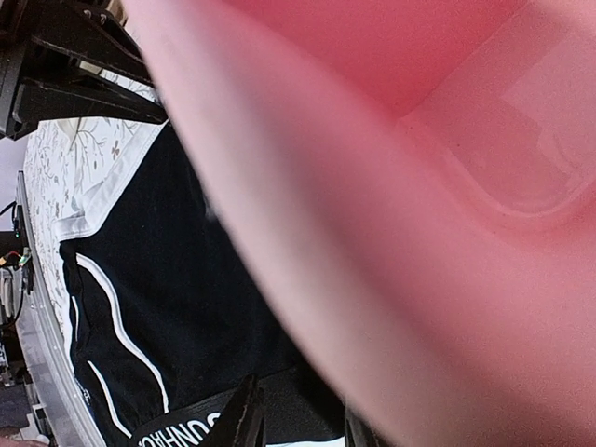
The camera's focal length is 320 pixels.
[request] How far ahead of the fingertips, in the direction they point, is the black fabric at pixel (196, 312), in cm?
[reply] It's 4.7 centimetres.
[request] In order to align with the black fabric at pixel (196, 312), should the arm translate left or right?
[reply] For the black fabric at pixel (196, 312), it's left.
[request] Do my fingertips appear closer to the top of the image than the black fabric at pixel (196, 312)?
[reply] No.
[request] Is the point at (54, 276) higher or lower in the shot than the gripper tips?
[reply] In the shot, the point at (54, 276) appears higher than the gripper tips.
